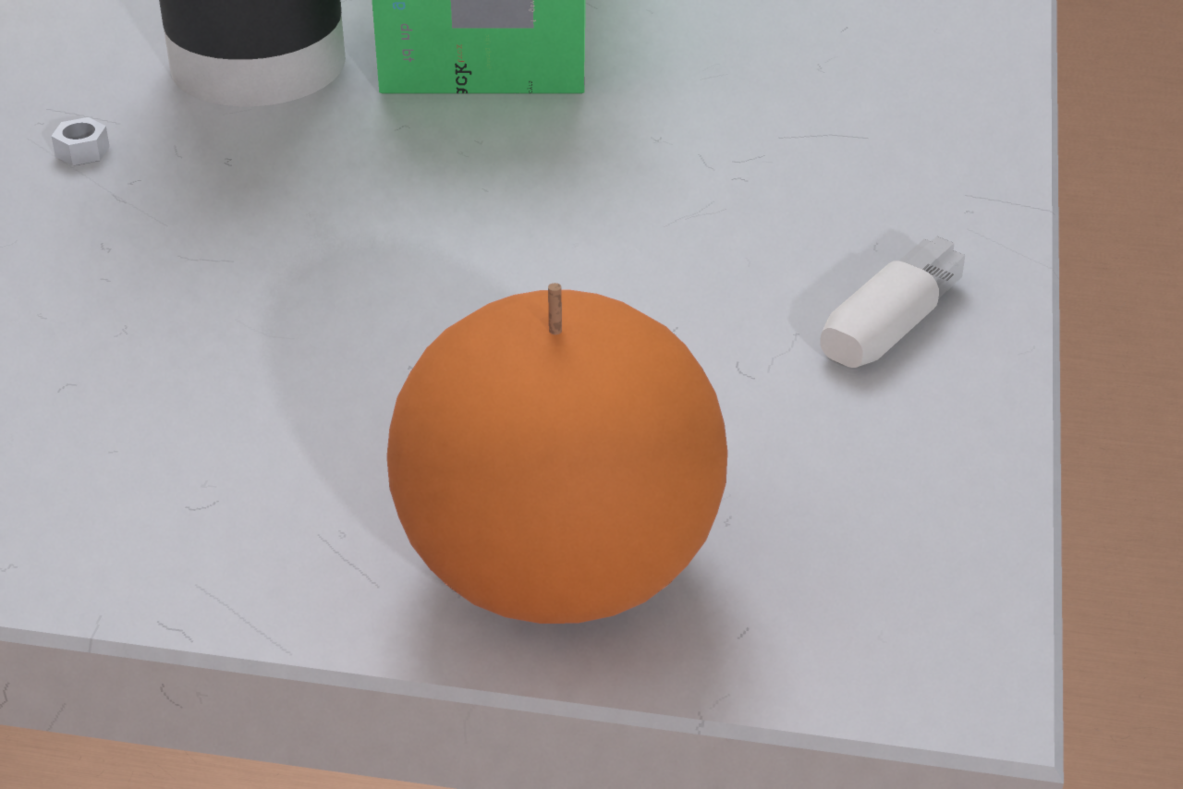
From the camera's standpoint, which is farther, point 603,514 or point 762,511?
point 762,511

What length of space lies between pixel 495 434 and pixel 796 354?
0.127 m

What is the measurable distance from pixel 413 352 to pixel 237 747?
109mm

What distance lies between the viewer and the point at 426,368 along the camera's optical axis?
14.86 inches

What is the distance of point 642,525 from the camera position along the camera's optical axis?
364mm

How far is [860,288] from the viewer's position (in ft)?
1.542

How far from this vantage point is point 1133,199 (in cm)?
194.4

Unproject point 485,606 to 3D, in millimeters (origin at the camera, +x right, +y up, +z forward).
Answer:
(-21, -41, 381)

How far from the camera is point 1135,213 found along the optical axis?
1.924m

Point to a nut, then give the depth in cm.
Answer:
(80, 141), 53.1 cm

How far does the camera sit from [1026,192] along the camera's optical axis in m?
0.522

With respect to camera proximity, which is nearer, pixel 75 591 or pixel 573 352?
pixel 573 352

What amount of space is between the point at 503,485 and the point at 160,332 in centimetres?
14.9

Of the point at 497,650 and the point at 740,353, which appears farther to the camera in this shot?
the point at 740,353

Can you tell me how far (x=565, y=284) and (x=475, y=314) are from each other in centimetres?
10.8

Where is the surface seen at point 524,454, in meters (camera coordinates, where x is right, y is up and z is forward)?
(-0.012, -0.011, 0.358)

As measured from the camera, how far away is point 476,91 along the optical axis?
0.562 metres

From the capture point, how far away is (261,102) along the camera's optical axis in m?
0.558
